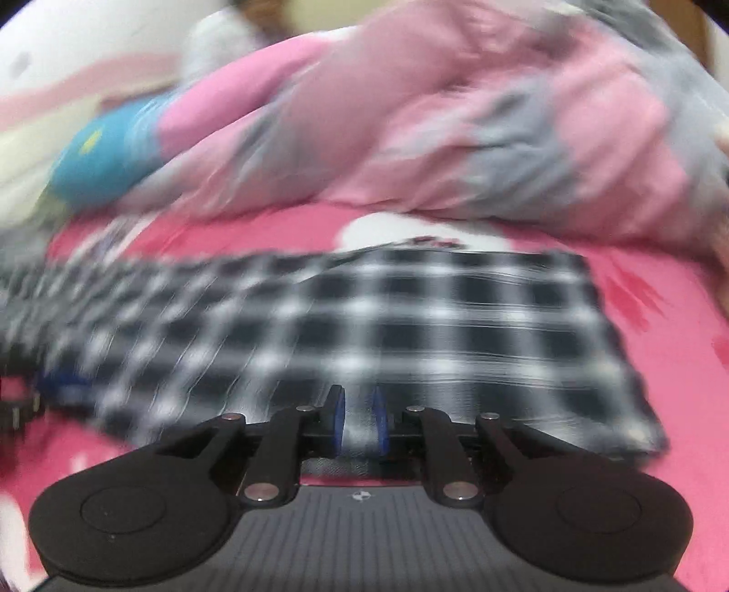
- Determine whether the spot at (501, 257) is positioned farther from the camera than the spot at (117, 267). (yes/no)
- No
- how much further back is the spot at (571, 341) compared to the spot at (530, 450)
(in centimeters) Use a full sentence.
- With the spot at (530, 450) set to zero depth, the spot at (571, 341) sits at 13.3 cm.
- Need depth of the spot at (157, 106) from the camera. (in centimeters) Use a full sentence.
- The spot at (157, 106) is at a depth of 48.3 cm.
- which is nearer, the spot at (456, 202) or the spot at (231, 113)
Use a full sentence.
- The nearer to the camera, of the spot at (456, 202) and the spot at (231, 113), is the spot at (456, 202).
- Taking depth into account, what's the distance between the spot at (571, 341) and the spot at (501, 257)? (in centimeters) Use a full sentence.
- The spot at (571, 341) and the spot at (501, 257) are 11.3 cm apart.
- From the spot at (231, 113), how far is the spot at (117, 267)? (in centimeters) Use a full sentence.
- The distance of the spot at (231, 113) from the spot at (117, 267) is about 33.0 cm.
